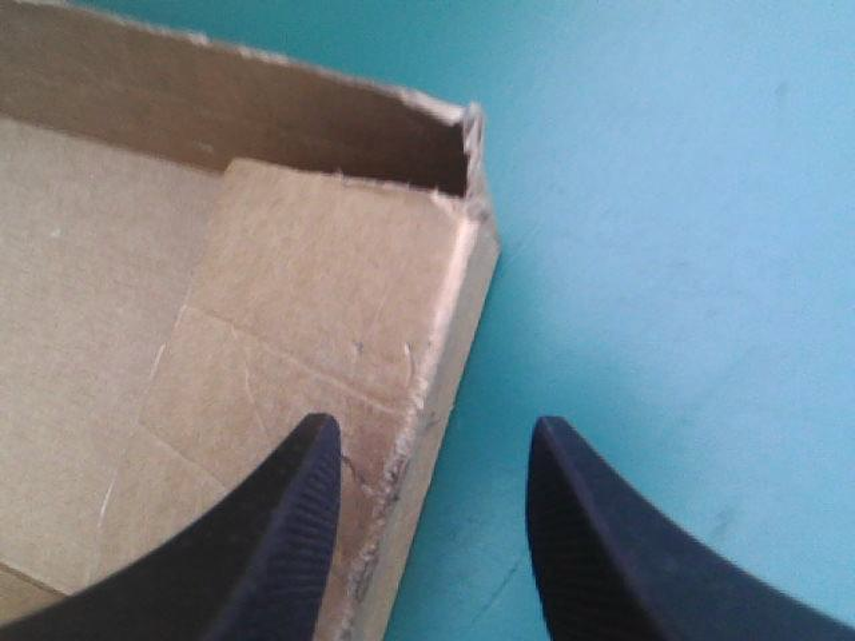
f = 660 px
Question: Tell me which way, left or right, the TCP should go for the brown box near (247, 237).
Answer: Left

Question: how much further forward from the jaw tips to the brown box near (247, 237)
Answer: 8.0 centimetres

